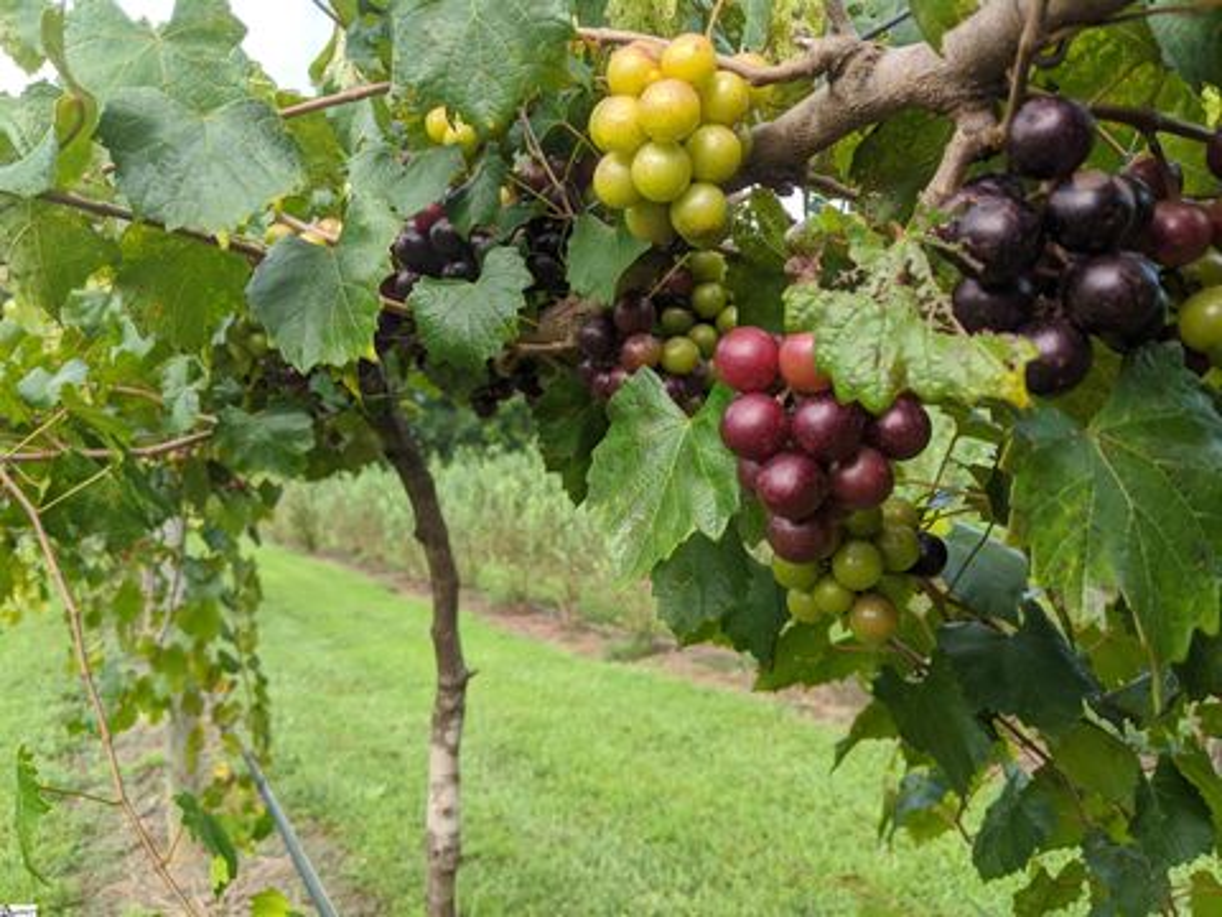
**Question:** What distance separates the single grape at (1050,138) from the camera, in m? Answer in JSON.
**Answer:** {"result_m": 0.497}

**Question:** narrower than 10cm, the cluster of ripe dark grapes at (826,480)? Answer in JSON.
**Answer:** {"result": true}

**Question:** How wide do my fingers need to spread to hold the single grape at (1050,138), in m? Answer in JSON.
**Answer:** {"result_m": 0.025}

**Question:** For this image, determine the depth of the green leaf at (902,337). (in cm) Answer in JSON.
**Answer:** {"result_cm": 49.9}

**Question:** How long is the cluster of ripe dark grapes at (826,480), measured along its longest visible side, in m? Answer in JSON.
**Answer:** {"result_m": 0.106}

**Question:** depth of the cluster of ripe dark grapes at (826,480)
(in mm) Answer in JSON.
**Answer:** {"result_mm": 537}

